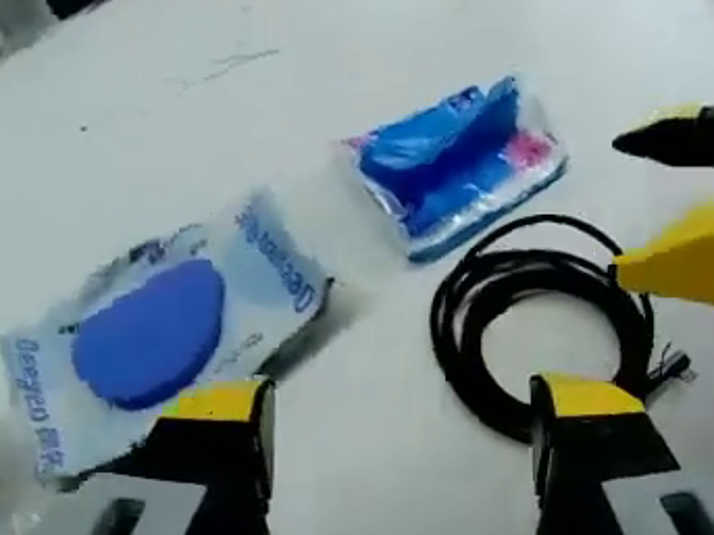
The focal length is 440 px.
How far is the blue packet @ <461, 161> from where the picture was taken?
Roughly 10.4 in.
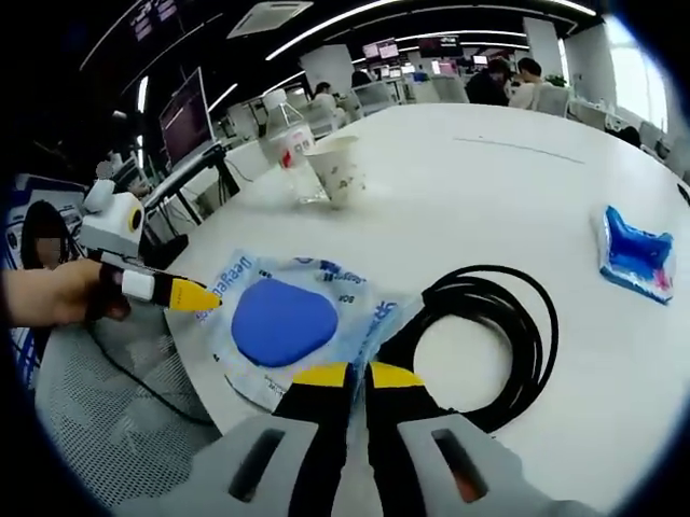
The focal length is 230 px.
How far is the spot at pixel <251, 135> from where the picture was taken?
Roughly 177.1 in.
